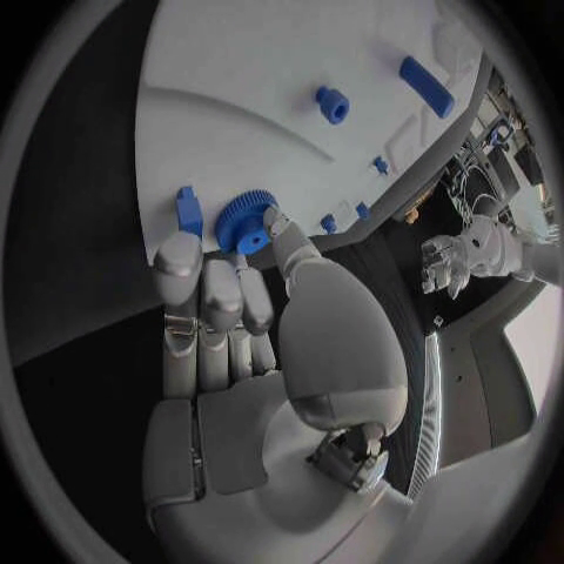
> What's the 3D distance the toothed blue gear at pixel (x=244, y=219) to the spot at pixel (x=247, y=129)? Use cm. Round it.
They're about 6 centimetres apart.
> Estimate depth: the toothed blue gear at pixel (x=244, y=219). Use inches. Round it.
Approximately 5 inches.
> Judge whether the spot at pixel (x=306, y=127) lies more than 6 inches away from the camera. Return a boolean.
False
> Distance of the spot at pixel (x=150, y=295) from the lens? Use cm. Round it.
It's about 16 centimetres away.
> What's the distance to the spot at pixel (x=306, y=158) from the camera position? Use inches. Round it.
Roughly 4 inches.
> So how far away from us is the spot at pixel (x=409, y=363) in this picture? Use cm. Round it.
It's roughly 125 centimetres from the lens.
